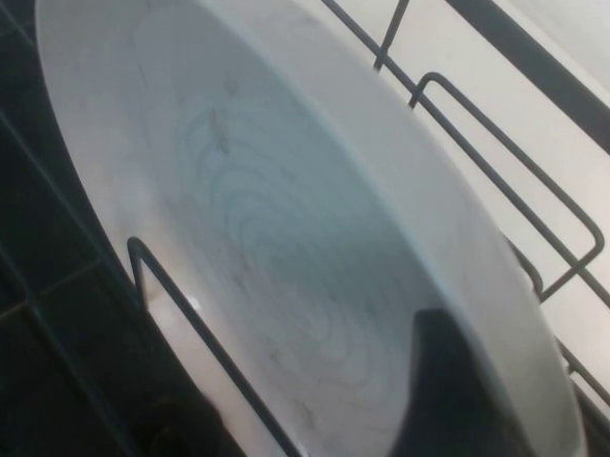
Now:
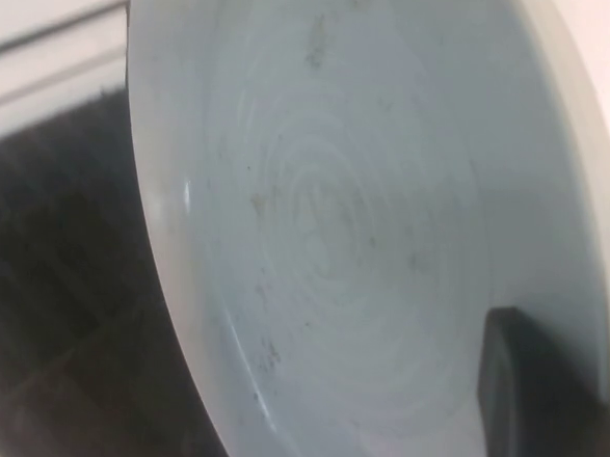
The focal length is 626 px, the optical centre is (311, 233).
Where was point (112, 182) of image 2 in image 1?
[31, 81]
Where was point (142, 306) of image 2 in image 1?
[42, 307]
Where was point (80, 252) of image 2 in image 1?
out of view
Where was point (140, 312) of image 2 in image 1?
[36, 317]
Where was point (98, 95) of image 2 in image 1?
out of view
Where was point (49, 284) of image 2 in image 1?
out of view
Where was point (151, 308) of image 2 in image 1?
[58, 312]
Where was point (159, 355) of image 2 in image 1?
[57, 407]
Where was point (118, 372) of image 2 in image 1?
out of view
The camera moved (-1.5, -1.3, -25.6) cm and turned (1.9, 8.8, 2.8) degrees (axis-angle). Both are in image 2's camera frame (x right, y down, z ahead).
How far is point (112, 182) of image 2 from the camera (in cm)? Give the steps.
Match in image 1: (31, 81)
Lens distortion: small
Without the rotation = (31, 81) rotated by (-1.9, -8.8, -2.8) degrees = (-99, 108)
Shift in x = -99 − 112 = -211 px
Pixels from centre = -99 − 311 = -410 px
Depth = (focal length × move right − pixels from centre × move ahead) / shift = (626 × (-1.5) − (-410) × (-25.6)) / (-211) = (-939 − 10496) / (-211) = -11435 / (-211) = 54.2 cm
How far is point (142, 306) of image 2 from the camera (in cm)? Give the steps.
Match in image 1: (42, 307)
Lens distortion: small
Without the rotation = (42, 307) rotated by (-1.9, -8.8, -2.8) degrees = (-78, 352)
Shift in x = -78 − 142 = -220 px
Pixels from centre = -78 − 311 = -389 px
Depth = (focal length × move right − pixels from centre × move ahead) / shift = (626 × (-1.5) − (-389) × (-25.6)) / (-220) = (-939 − 9958.4) / (-220) = -10897.4 / (-220) = 49.5 cm
